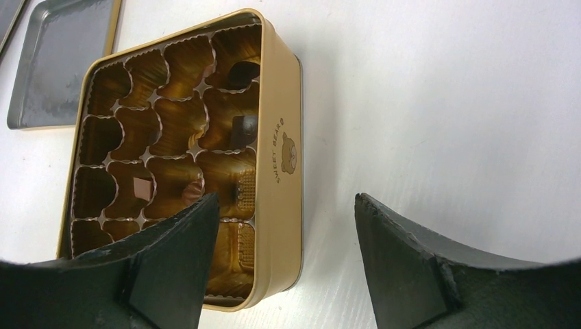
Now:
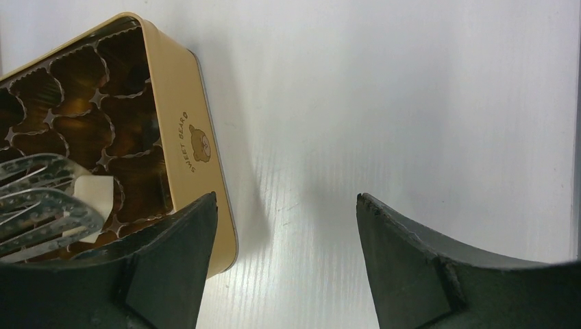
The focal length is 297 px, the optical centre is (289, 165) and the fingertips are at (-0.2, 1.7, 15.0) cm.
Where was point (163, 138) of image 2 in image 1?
[259, 142]
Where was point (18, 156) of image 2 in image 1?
[116, 127]
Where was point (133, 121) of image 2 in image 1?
[226, 116]
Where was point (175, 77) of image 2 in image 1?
[280, 81]
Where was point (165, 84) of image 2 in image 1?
[271, 87]
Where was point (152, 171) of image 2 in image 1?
[231, 169]
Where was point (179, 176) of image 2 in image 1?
[265, 184]
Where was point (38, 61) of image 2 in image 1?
[155, 42]
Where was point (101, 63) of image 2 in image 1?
[210, 54]
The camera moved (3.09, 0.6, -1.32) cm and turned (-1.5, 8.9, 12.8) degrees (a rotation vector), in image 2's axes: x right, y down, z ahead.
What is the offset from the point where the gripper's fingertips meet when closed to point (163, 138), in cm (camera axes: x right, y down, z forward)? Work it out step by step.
Match in image 1: (259, 142)
Lens distortion: small
Corrected for the turn = (259, 142) rotated by (1.5, -8.9, -12.8) degrees = (206, 146)
Parallax in x = 206 - 163 = 43 px
Pixels from centre = 206 - 289 = -83 px
Depth = (focal length * move right - pixels from centre * move ahead) / parallax = (297 * 3.09 - (-83) * (-1.32)) / 43 = (917.73 - 109.56) / 43 = 808.17 / 43 = 18.8 cm
Right of the camera = (x - centre x) * depth / focal length = (163 - 289) * 18.8 / 297 = -8.0 cm
Down from the camera = (y - centre y) * depth / focal length = (138 - 165) * 18.8 / 297 = -1.7 cm
Offset = (right, down, depth) - fingertips = (-8.0, -1.7, 18.8) - (-0.2, 1.7, 15.0) = (-7.8, -3.4, 3.8) cm
Is that point where the fingertips would close? no
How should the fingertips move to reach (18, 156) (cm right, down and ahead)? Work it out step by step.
Match in image 1: (116, 127)
Lens distortion: small
Corrected for the turn = (116, 127) rotated by (1.5, -8.9, -12.8) degrees = (42, 164)
Parallax in x = 42 - 18 = 24 px
Pixels from centre = 42 - 289 = -247 px
Depth = (focal length * move right - pixels from centre * move ahead) / parallax = (297 * 3.09 - (-247) * (-1.32)) / 24 = (917.73 - 326.04) / 24 = 591.69 / 24 = 24.7 cm
Right of the camera ~ -22.8 cm
Down from the camera ~ -0.8 cm
Offset = (right, down, depth) - fingertips = (-22.8, -0.8, 24.7) - (-0.2, 1.7, 15.0) = (-22.6, -2.5, 9.7) cm
Is that point where the fingertips would close? no
